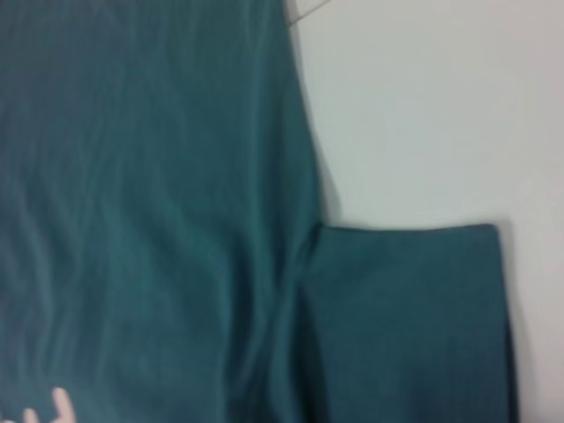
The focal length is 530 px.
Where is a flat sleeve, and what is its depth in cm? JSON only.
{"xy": [405, 318], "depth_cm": 21.7}
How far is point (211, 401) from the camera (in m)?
0.250
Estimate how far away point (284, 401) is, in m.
0.229
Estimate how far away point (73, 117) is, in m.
0.410
